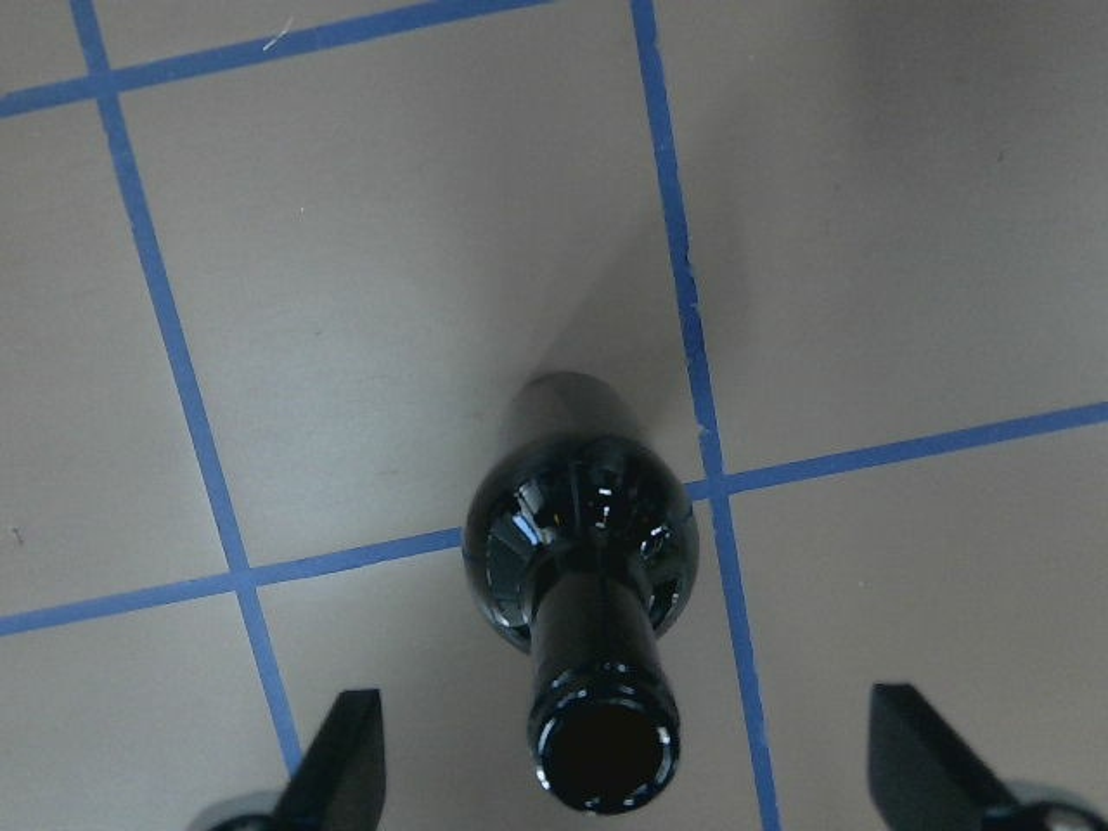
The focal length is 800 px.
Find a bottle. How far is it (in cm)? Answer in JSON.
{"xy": [579, 549], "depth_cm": 21.3}
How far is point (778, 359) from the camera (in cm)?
38.3
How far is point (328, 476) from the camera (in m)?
0.39
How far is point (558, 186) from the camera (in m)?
0.36
